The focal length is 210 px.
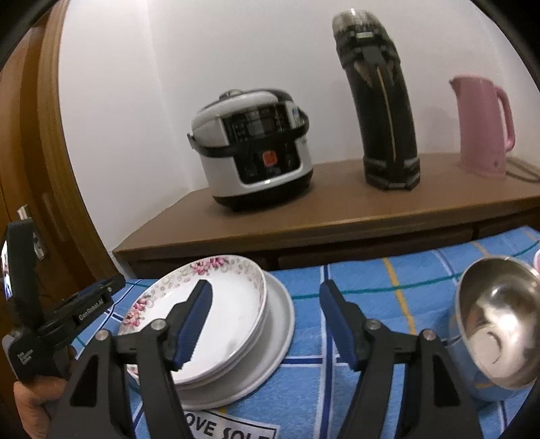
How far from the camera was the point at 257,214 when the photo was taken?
0.34 meters

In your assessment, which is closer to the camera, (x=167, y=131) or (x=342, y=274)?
(x=342, y=274)

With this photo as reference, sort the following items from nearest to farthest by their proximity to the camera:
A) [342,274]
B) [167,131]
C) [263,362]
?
[263,362] < [342,274] < [167,131]

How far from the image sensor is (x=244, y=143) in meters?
0.29

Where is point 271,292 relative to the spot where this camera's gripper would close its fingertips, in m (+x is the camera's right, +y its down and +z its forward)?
(0.008, 0.034, 0.100)

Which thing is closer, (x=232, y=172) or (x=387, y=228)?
(x=387, y=228)

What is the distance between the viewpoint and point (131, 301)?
0.27m

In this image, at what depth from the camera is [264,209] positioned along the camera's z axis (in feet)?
1.16

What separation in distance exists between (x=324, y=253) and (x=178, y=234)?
25.6 cm

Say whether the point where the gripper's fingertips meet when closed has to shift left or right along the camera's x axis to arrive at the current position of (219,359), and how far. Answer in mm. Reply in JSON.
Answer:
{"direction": "left", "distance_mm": 43}

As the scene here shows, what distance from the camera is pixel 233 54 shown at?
1.523 ft

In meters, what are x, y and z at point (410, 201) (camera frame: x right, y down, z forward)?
(0.214, -0.043, 0.243)

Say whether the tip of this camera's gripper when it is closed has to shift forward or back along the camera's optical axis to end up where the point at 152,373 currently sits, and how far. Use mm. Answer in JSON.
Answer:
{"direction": "back", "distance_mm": 81}

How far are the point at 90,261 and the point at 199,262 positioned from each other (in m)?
0.29

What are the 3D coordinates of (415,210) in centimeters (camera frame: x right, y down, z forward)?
(20.2, -2.8, 21.9)

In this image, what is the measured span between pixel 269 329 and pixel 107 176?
48.5 cm

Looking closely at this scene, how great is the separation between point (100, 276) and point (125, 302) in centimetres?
15.2

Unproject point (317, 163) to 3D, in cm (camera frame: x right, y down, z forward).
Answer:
(16.4, -20.8, 59.5)

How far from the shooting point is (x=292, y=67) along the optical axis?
46.1 centimetres

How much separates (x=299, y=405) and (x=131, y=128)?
26.28 inches

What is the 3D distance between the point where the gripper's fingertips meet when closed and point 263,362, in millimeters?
79

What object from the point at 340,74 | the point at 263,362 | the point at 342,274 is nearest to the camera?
the point at 263,362

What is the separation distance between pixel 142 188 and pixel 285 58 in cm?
56.0

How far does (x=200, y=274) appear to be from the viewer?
256mm

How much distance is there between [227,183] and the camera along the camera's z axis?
331 mm

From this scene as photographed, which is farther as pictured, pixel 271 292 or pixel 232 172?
pixel 232 172

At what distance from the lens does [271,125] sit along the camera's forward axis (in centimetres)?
29.3
